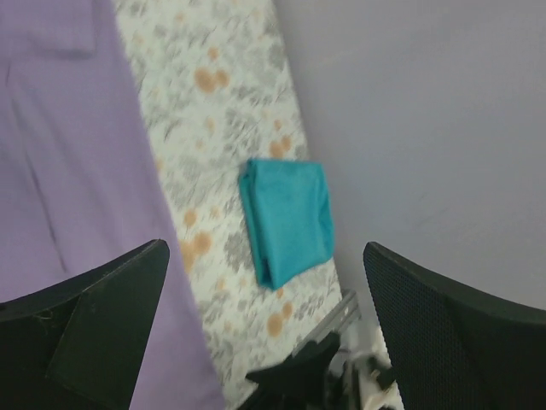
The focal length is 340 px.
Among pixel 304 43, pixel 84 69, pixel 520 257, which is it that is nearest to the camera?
pixel 84 69

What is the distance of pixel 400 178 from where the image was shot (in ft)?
2.10

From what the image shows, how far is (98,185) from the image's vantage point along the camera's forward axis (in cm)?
36.3

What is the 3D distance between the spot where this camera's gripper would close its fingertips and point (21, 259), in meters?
0.27

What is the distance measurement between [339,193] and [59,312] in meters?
0.68

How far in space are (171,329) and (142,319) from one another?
316mm

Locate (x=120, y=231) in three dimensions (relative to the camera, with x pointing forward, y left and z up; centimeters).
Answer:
(37.5, 16.4, -2.6)

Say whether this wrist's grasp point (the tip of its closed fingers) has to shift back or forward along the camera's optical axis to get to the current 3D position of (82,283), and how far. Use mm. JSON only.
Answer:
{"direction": "back", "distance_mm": 56}

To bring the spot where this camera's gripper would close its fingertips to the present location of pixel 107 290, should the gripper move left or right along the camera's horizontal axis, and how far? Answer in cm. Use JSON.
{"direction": "left", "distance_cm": 4.4}

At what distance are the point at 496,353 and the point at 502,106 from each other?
1.938 feet

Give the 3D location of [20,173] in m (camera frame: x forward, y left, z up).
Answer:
(0.308, 0.229, 0.032)

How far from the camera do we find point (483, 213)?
57.2 centimetres

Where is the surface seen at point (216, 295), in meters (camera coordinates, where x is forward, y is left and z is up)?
(0.470, 0.070, -0.122)

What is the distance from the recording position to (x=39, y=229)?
31.5cm

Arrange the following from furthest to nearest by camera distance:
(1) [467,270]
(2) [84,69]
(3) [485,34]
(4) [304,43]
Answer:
(4) [304,43]
(1) [467,270]
(3) [485,34]
(2) [84,69]

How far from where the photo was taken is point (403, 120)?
0.61 m

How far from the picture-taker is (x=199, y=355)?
0.44 meters

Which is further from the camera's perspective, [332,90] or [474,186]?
[332,90]

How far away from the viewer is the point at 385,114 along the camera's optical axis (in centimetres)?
62.4

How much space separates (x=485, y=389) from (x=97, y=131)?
0.40 metres

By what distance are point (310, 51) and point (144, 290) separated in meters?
0.67

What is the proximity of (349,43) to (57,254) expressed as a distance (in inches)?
23.35

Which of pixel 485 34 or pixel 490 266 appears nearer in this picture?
pixel 485 34

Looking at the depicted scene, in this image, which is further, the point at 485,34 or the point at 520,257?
the point at 520,257

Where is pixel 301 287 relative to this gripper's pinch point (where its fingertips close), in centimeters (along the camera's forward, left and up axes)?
(47.8, -6.7, -13.0)

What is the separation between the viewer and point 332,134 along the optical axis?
2.281 ft

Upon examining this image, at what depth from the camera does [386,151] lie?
2.101 ft
